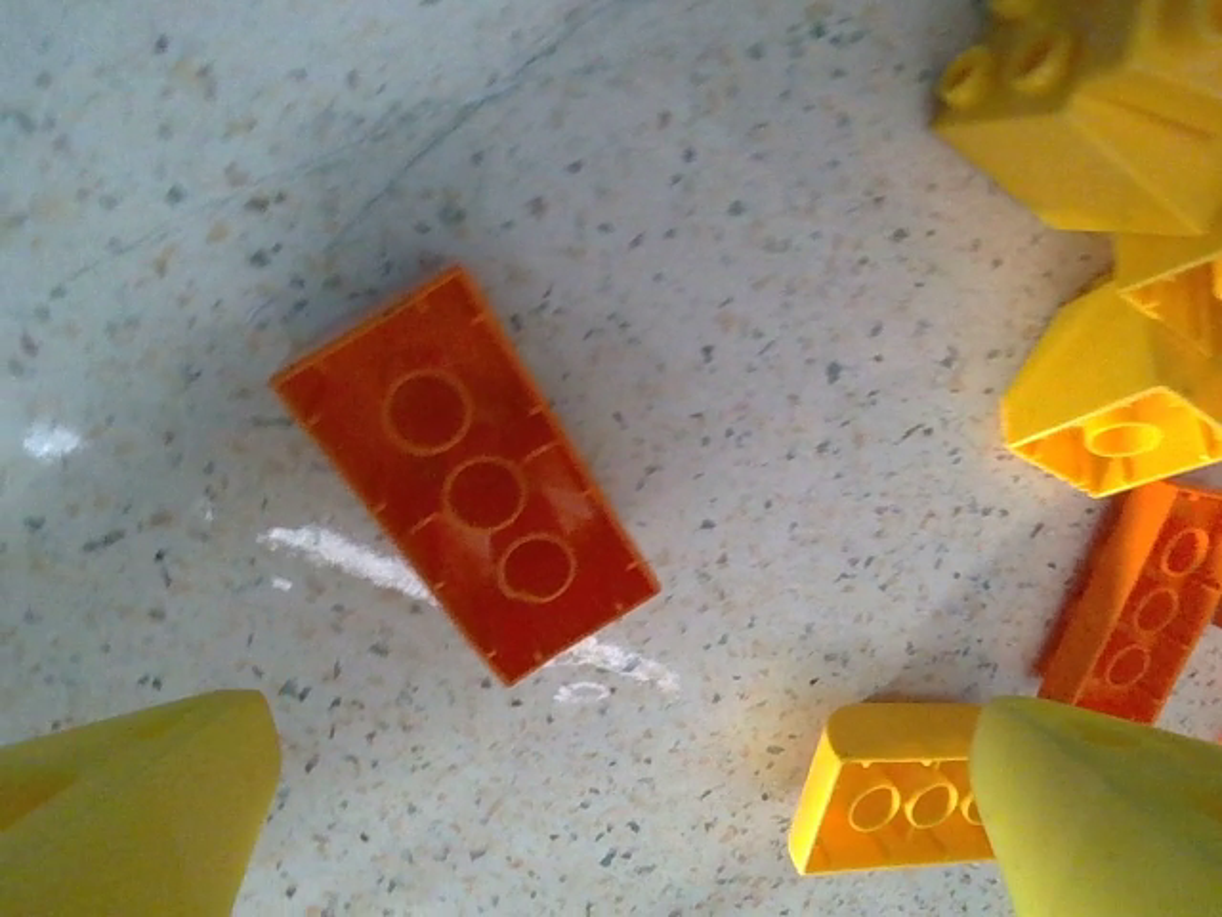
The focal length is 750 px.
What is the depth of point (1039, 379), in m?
0.155
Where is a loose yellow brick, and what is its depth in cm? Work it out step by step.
Location: (888, 812)
Edge pixels: (879, 701), (891, 867)
Span in the image = √((891 - 879)² + (867 - 701)²) = 166 px
True span ≈ 3.7 cm
Depth = focal length · true span / span in the image = 750 · 3.7 / 166 = 16.7 cm
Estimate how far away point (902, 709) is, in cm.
17.7
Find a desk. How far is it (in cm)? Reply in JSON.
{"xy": [762, 289], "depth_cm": 13.9}
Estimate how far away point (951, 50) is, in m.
0.134
